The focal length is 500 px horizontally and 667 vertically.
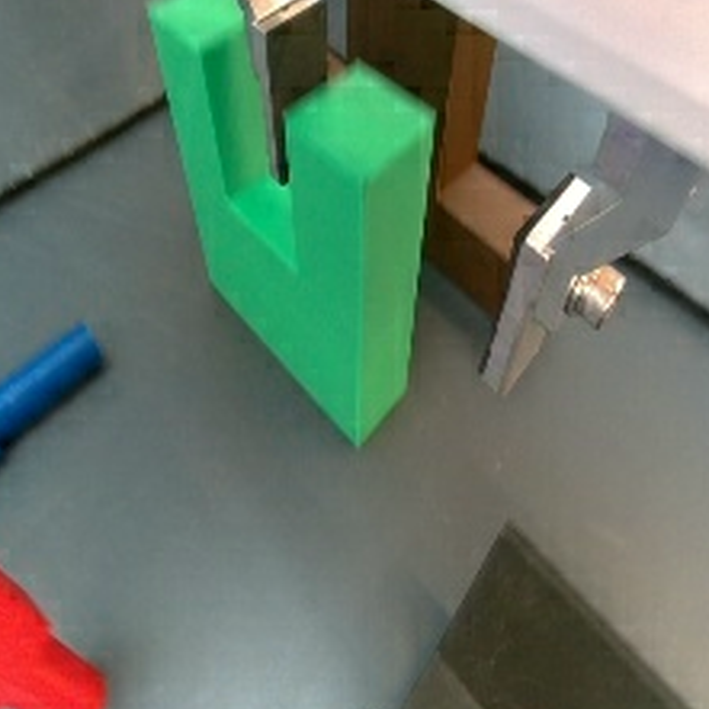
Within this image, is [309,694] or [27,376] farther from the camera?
[27,376]

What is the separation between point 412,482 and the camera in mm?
197

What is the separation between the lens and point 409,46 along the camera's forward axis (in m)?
0.202

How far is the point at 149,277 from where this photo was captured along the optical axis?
24.6cm

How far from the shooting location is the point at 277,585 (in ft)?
0.584

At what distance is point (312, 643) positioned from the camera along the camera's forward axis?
16.9 centimetres

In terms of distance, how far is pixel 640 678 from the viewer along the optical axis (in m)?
0.131

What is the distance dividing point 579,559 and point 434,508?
5.4 centimetres

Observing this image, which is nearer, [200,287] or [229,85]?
[229,85]

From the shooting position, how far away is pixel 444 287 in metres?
0.245

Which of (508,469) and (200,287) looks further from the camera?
(200,287)

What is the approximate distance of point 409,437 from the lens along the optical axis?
206 mm

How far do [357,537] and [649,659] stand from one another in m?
0.103

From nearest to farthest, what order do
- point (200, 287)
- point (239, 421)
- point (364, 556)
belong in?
point (364, 556) → point (239, 421) → point (200, 287)

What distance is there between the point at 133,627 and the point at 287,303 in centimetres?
10.0

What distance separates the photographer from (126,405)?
21.2 cm

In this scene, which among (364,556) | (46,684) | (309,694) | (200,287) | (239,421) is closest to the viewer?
(46,684)

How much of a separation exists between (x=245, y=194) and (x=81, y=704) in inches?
5.38

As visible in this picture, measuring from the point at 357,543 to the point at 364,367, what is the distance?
5.0cm

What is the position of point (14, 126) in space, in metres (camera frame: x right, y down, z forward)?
(-0.182, -0.092, 0.267)

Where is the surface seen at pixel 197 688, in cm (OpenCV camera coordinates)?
(-5.1, 8.1, 16.2)

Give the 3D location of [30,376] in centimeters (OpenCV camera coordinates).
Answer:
(-12.8, 0.7, 19.9)

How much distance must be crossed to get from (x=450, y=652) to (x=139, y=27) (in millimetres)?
307
